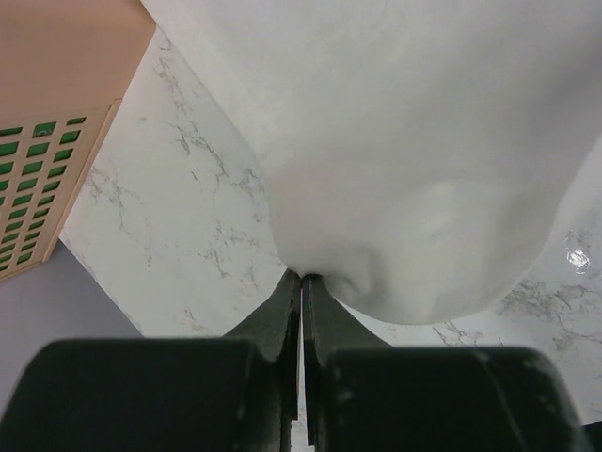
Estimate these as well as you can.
Q: If I'm looking through this camera, how far away is the spot at pixel column 563, row 284?
Options: 330 mm | 174 mm
A: 174 mm
Q: which is nearer, the spot at pixel column 443, row 289 or the spot at pixel column 223, row 86
Options: the spot at pixel column 443, row 289 | the spot at pixel column 223, row 86
A: the spot at pixel column 443, row 289
Q: In this picture, how far from the camera is the spot at pixel column 126, row 201?
Options: 163 mm | 302 mm
A: 302 mm
